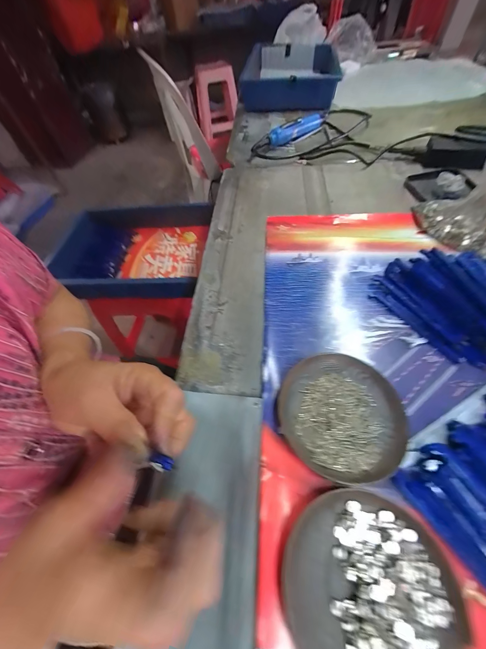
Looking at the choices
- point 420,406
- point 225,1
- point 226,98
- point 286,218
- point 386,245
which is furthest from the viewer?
point 226,98

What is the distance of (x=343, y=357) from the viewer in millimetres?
265

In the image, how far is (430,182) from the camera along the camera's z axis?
1.488 ft

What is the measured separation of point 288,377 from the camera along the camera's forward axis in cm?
26.5

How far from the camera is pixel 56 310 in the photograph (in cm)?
29.0

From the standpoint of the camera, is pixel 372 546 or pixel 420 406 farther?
pixel 420 406

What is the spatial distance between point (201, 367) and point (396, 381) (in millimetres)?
215

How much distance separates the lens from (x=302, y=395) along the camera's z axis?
0.823ft

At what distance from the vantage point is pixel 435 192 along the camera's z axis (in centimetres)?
44.1

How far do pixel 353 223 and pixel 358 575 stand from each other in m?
0.439

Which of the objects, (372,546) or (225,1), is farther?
(225,1)

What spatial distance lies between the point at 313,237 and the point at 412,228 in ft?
0.529

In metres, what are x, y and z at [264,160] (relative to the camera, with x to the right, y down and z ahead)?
(0.049, -0.369, 0.547)

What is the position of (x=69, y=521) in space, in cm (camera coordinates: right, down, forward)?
(-9.3, 10.6, 13.1)

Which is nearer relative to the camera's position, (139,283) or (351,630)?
(351,630)

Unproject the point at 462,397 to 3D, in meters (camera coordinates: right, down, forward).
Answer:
(0.224, 0.075, 0.248)

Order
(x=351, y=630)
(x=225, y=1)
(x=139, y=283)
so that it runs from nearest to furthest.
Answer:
(x=351, y=630)
(x=139, y=283)
(x=225, y=1)

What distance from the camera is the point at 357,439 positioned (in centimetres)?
22.5

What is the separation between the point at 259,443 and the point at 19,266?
29.5 cm

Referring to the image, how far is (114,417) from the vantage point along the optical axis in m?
0.167

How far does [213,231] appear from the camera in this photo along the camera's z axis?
0.429 metres

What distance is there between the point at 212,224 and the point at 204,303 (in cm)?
18.4

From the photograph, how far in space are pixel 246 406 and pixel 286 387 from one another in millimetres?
47
